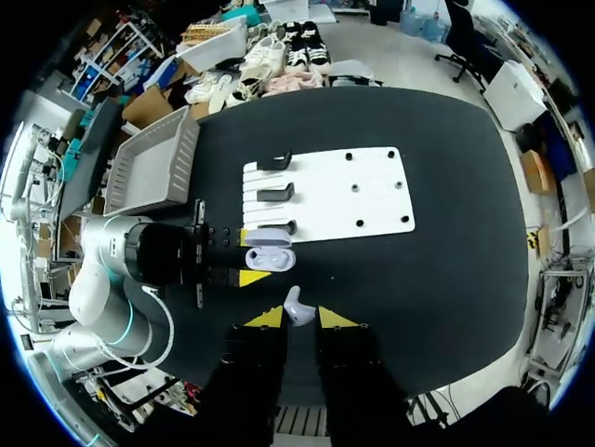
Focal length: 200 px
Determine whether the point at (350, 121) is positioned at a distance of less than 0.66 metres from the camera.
Yes

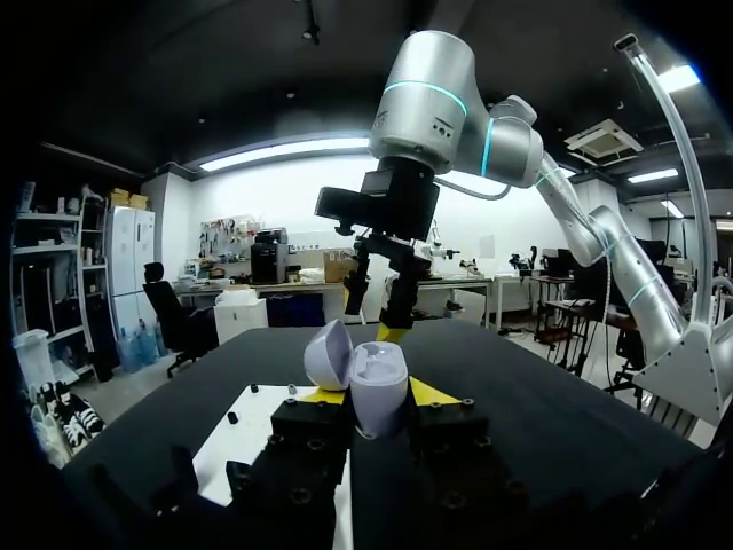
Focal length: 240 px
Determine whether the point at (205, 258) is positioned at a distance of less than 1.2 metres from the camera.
No

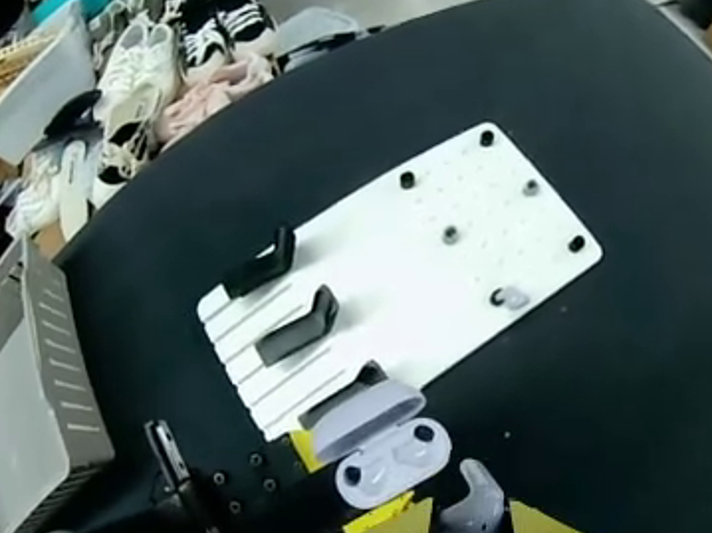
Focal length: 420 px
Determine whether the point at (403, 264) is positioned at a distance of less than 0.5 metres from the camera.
Yes

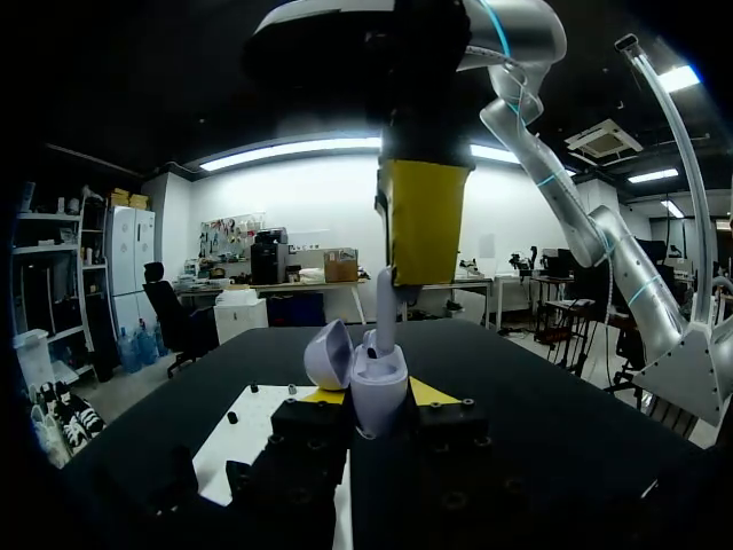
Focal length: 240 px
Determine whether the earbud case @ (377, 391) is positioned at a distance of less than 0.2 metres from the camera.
Yes

